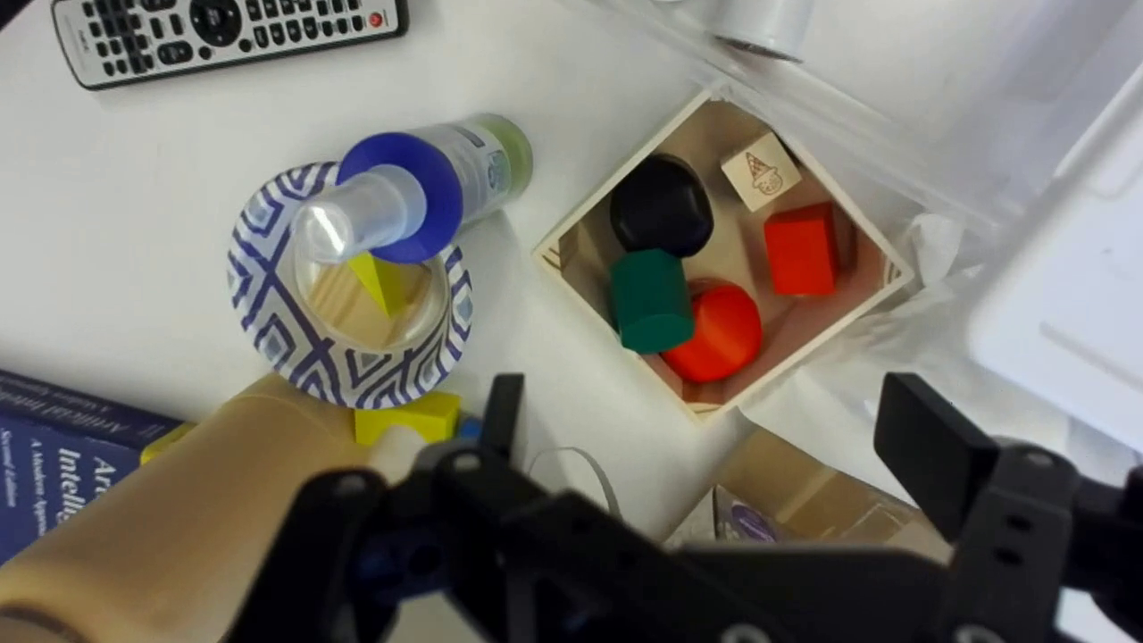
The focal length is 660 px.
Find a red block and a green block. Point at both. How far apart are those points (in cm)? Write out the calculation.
Red block: pixel (799, 250), depth ≈ 34.8 cm
Green block: pixel (652, 300), depth ≈ 31.7 cm
Offset across the image ≈ 8.6 cm
Depth offset = 34.8 - 31.7 = 3.1 cm
Distance = sqrt(offset across the image^2 + depth offset^2) = sqrt(8.6^2 + 3.1^2) = 9.1 cm
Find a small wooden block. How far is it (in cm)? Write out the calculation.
Location: (762, 172)
Edge pixels: (734, 190), (788, 155)
Apparent span = sqrt((788 - 734)^2 + (190 - 155)^2) = 64 px
Real span ≈ 3.2 cm
Depth = focal length * real span / apparent span = 660 * 3.2 / 64 = 33.0 cm
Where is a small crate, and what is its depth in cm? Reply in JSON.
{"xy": [738, 243], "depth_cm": 36.9}
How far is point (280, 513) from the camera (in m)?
0.336
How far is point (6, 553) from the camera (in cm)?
46.4
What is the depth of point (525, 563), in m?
0.092
